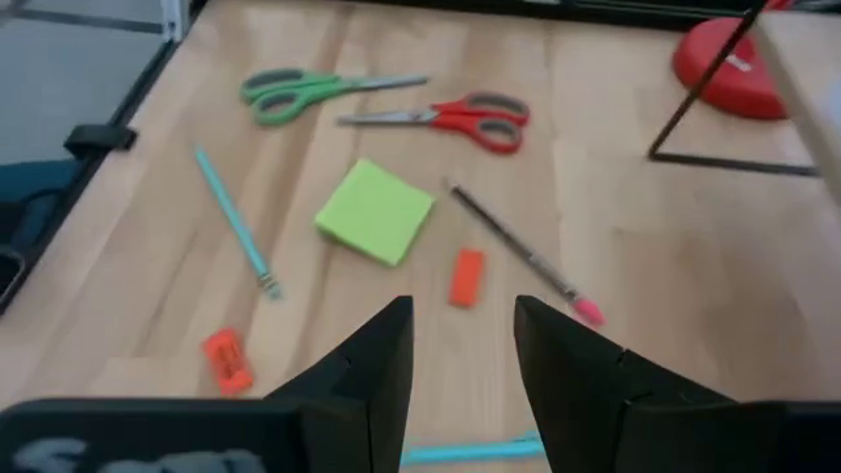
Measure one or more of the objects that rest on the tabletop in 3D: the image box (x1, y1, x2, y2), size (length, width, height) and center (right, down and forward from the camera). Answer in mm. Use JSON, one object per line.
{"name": "green sticky note pad", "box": [315, 159, 434, 267], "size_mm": [74, 73, 19], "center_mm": [-37, -19, 358]}

